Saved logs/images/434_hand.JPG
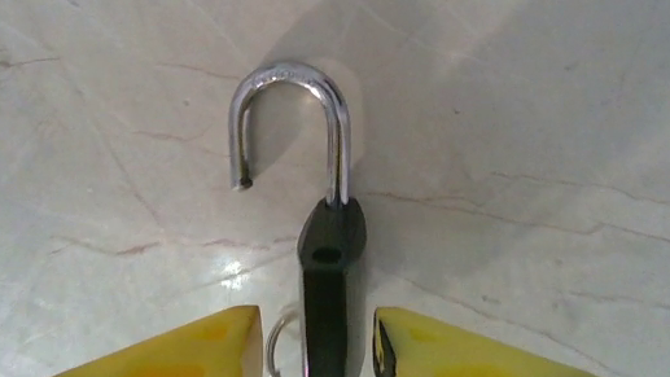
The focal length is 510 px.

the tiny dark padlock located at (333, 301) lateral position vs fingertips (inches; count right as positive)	0.1
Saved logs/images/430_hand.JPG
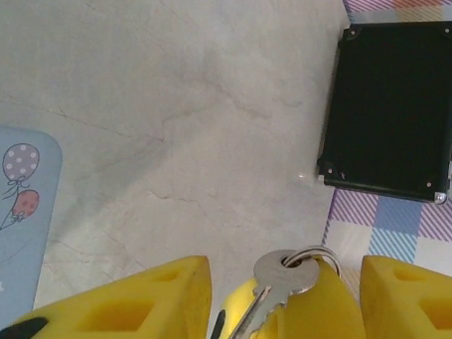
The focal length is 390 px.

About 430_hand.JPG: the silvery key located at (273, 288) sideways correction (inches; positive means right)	-0.1
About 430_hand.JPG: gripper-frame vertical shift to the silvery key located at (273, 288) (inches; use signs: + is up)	-0.2
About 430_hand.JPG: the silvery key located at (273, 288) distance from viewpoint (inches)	3.8
